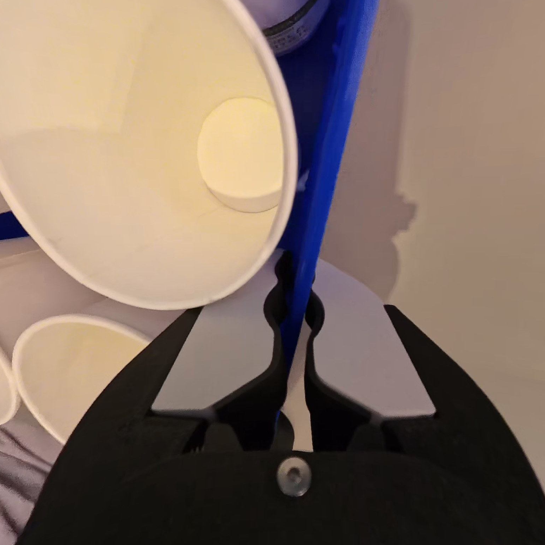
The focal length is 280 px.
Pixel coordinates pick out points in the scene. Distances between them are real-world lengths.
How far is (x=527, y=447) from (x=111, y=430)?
0.30 meters

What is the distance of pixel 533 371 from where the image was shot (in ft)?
0.60

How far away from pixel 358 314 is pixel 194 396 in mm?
52

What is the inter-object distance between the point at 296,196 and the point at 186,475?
146 millimetres

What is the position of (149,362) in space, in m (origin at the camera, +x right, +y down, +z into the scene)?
(-0.031, 0.023, 0.076)

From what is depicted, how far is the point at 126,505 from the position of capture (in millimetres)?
46

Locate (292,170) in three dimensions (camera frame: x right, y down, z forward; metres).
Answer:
(0.006, -0.027, 0.075)

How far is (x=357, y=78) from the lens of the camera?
72 millimetres

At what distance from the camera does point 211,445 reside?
0.06 metres

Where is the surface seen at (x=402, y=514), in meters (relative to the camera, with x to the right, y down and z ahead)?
(0.021, 0.038, 0.042)

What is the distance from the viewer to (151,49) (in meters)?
0.10

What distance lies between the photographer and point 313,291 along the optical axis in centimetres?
9.9

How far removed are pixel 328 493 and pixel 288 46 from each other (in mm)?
167

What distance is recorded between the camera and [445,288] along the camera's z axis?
17.8 cm

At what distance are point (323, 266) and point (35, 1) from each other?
10.9 centimetres

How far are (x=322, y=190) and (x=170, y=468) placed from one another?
73mm

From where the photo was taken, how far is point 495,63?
0.13m

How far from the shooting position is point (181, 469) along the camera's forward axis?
5.0cm
